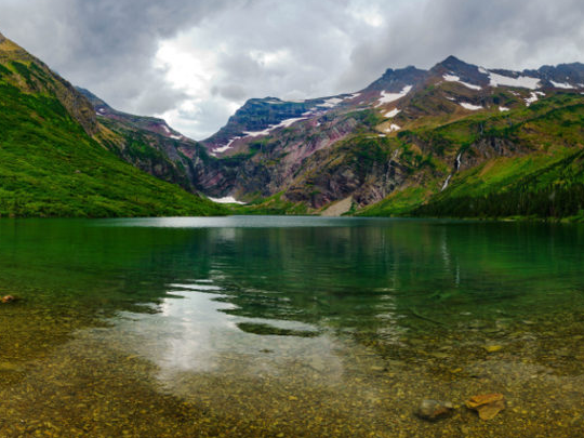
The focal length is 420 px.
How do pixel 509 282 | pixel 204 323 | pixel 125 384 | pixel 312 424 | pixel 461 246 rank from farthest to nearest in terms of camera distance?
1. pixel 461 246
2. pixel 509 282
3. pixel 204 323
4. pixel 125 384
5. pixel 312 424

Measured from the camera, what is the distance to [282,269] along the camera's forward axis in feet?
148

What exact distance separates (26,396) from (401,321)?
16698mm

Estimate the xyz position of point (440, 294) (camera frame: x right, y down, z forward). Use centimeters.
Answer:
(1104, 564, 3038)

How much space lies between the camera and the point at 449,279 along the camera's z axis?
3733 centimetres

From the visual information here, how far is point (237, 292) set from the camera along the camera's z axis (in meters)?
32.2

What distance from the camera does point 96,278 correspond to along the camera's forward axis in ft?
124

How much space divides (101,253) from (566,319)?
54682 millimetres

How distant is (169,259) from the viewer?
5446 cm

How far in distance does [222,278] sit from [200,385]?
83.9 ft

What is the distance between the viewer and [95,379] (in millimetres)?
14526

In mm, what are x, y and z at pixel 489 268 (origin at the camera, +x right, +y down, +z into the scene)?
(21595, 5493, 44445)

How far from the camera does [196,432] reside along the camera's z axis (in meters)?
10.9

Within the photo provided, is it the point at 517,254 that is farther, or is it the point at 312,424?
the point at 517,254

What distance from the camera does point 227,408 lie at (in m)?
12.2

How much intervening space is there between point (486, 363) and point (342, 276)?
25.2 meters

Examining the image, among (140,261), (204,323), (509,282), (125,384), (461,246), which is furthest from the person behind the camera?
(461,246)

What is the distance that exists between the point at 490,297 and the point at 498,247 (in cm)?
4876

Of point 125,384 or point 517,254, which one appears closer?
point 125,384

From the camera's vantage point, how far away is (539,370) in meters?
14.5

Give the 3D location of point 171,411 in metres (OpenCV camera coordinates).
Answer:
(-3.31, 5.38, 12.05)

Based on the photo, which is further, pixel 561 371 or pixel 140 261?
pixel 140 261

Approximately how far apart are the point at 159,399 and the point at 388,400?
6827mm
